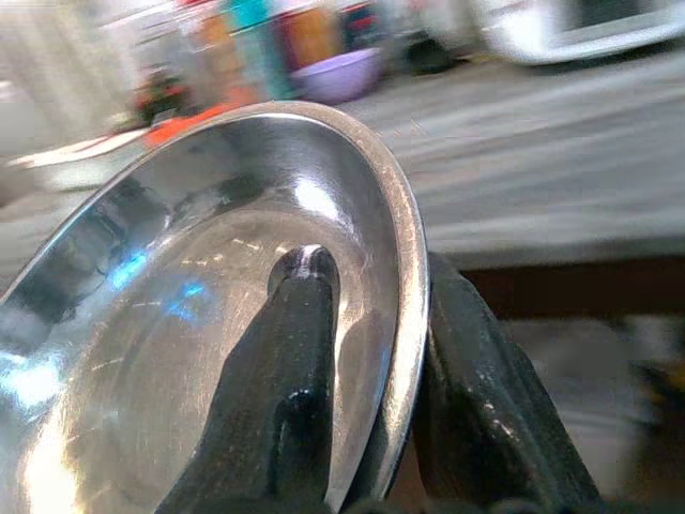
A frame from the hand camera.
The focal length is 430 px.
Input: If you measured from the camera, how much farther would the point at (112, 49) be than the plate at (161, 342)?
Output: 32.1 in
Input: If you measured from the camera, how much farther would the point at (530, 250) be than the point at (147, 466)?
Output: 4.5 in
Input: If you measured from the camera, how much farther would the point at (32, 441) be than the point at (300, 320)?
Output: 3.3 in
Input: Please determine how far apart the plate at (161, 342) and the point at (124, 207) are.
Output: 2.2 in
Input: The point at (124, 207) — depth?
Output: 6.7 in
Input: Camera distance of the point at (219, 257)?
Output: 6.6 in
